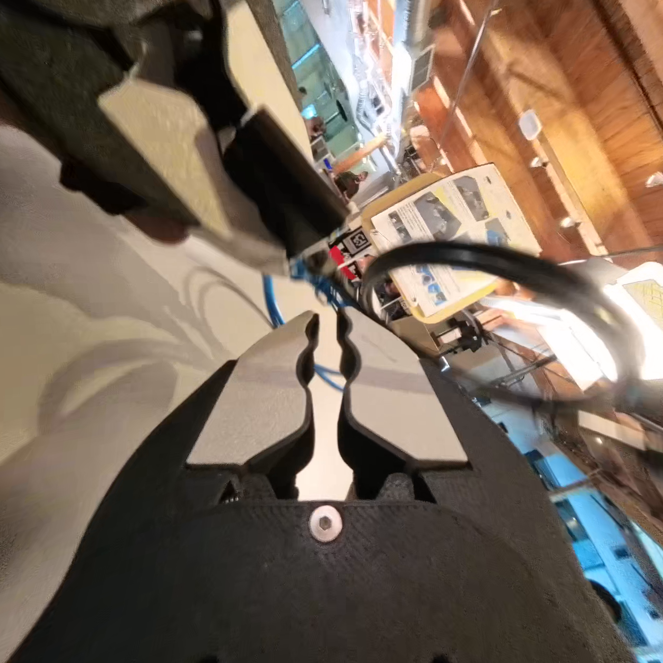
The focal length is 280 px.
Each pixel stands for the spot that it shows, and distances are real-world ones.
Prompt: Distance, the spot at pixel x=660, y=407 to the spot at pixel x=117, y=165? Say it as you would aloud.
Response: eight hundred sixty-six millimetres

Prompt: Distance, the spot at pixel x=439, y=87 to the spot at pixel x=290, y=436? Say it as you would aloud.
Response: six thousand three hundred eighty-seven millimetres

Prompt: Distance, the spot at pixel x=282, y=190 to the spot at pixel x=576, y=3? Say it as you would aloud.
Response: four thousand sixty-four millimetres

